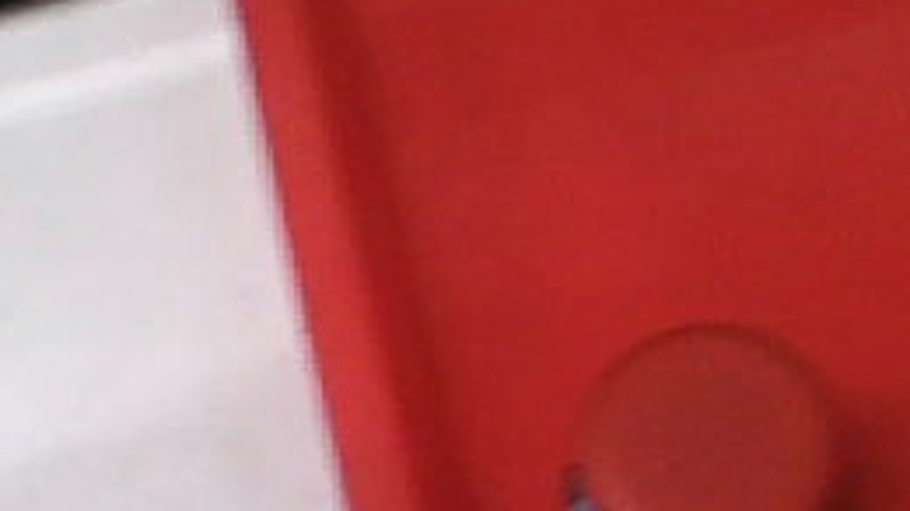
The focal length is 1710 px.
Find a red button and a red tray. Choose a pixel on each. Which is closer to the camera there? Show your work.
Red button: at (712, 456), depth ≈ 24.2 cm
Red tray: at (890, 8), depth ≈ 33.5 cm
Depths: 24.2 < 33.5
Closer: red button
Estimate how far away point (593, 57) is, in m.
0.344
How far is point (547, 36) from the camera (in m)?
0.347
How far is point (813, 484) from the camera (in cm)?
24.0
